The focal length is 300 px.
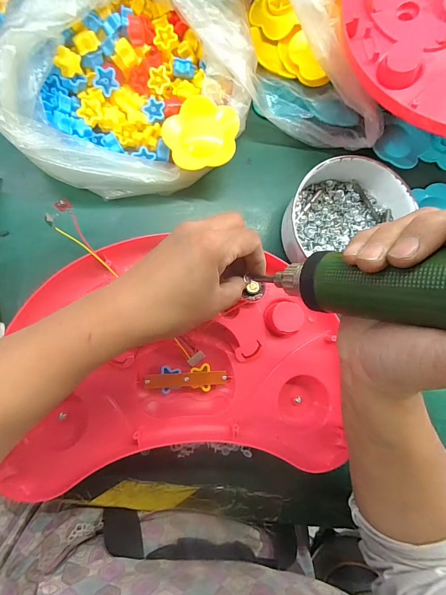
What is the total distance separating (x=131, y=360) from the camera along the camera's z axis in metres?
0.290

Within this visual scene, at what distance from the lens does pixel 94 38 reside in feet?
1.020

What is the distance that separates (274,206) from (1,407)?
0.325 metres

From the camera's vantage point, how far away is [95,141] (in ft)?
1.091

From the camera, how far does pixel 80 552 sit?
0.860 feet

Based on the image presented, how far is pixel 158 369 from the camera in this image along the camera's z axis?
0.305 metres

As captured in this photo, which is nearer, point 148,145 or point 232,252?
point 232,252

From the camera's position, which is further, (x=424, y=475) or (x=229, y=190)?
(x=229, y=190)

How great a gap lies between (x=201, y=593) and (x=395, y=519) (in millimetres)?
158

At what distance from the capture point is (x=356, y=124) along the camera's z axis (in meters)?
0.372

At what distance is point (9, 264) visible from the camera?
12.58 inches

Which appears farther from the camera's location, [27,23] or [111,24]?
[111,24]

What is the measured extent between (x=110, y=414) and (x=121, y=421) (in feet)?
0.041

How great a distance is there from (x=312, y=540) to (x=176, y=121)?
0.777 metres

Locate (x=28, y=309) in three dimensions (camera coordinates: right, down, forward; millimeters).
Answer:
(-172, 10, 265)

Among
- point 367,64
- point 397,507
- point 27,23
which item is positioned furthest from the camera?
point 367,64

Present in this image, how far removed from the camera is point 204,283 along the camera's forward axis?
205mm

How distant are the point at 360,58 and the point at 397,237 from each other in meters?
0.270

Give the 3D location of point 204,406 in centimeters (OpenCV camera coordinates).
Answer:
(-1.9, 10.8, 30.0)

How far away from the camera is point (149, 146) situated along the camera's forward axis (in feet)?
1.118

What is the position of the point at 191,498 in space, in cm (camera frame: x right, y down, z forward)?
(-3.2, 20.7, 31.1)

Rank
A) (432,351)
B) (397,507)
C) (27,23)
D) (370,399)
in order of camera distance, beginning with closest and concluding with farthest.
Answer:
(432,351)
(370,399)
(397,507)
(27,23)

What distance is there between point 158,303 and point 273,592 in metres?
0.191
